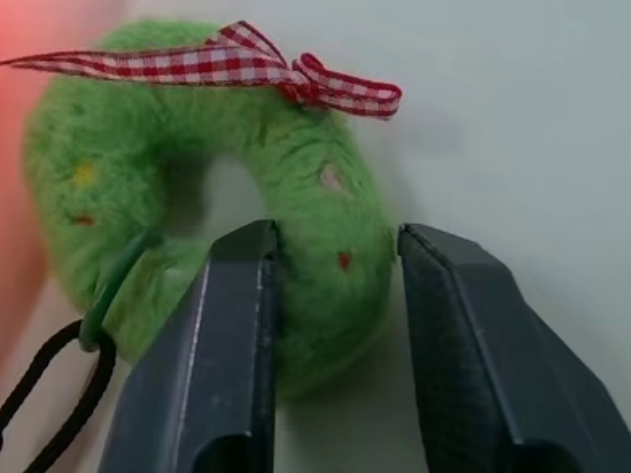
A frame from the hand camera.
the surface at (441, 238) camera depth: 8.9 centimetres.
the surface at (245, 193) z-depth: 11.5 centimetres.
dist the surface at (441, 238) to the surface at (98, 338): 5.3 centimetres.
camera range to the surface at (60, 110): 10.5 centimetres.
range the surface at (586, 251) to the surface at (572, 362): 4.3 centimetres.
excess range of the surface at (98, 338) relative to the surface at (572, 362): 2.7 centimetres.
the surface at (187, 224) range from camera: 11.5 centimetres.
